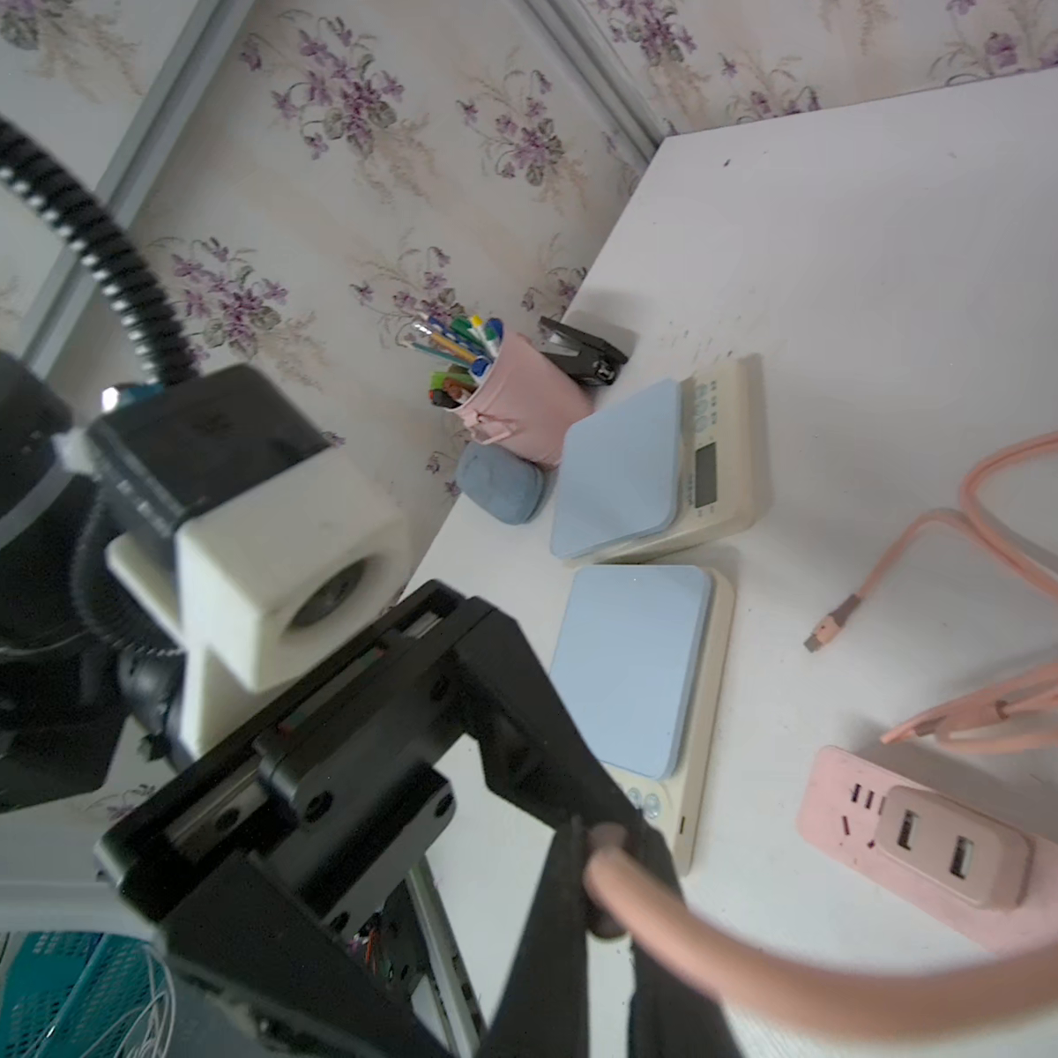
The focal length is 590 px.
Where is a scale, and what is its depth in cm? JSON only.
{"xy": [656, 472], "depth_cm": 44.2}
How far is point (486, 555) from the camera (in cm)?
62.3
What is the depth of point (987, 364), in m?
0.34
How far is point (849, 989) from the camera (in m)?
0.08
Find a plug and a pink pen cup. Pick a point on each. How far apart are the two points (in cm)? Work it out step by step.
Plug: at (944, 839), depth ≈ 23.4 cm
Pink pen cup: at (526, 402), depth ≈ 53.8 cm
Offset in the image plane ≈ 30.1 cm
Depth offset = 53.8 - 23.4 = 30.4 cm
Distance = √(offset in the image plane² + depth offset²) = √(30.1² + 30.4²) = 42.8 cm
